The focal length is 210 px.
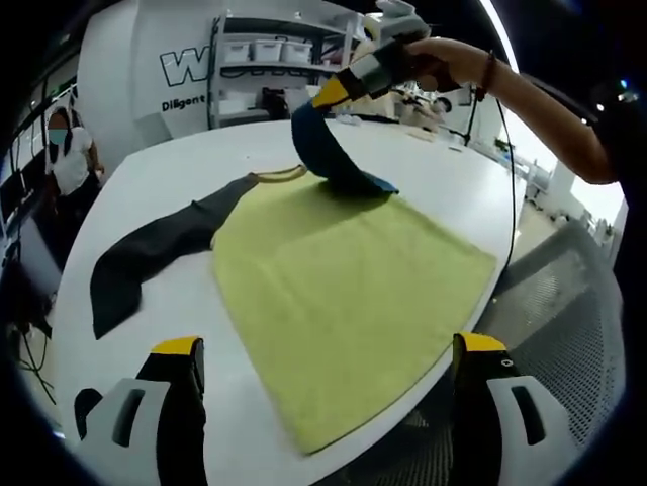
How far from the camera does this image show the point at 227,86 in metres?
1.82

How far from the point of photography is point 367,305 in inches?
8.30

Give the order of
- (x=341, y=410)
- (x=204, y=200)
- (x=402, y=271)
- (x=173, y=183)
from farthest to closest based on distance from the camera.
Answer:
(x=173, y=183) > (x=204, y=200) > (x=402, y=271) > (x=341, y=410)

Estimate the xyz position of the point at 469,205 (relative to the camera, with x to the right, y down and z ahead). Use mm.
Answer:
(356, -97, 454)

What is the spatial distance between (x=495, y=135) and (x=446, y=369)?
539.2cm

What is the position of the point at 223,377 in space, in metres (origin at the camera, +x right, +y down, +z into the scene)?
(-0.086, 0.110, 0.137)

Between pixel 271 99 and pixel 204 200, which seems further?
pixel 271 99

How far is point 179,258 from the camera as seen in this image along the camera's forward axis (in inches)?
8.90

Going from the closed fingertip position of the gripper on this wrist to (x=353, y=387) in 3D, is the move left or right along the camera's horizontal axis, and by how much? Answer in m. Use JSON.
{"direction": "right", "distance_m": 0.022}

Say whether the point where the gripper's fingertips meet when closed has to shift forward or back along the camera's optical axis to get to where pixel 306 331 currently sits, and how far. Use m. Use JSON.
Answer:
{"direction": "forward", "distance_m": 0.058}

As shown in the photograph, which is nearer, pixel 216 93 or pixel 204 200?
pixel 204 200

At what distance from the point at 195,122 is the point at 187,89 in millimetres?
439

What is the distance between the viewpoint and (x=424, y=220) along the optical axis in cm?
35.3

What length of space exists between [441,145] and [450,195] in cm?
93.2

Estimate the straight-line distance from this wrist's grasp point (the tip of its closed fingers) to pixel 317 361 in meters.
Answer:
0.06

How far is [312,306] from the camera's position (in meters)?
0.20

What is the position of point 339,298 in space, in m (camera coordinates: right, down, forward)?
(0.011, 0.056, 0.214)

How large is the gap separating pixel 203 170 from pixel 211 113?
2133 mm

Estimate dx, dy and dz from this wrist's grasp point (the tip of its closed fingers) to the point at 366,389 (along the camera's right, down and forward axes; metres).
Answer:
(0.033, 0.068, 0.020)

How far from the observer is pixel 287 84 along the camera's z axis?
226.4 centimetres

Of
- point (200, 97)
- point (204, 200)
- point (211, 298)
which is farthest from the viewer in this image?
point (200, 97)

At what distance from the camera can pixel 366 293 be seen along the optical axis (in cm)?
22.3

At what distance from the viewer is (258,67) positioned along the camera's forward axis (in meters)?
1.88

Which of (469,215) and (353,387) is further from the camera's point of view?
(469,215)

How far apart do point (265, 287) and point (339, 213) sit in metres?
0.17

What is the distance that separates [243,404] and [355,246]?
0.729ft

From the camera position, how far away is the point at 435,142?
1178mm
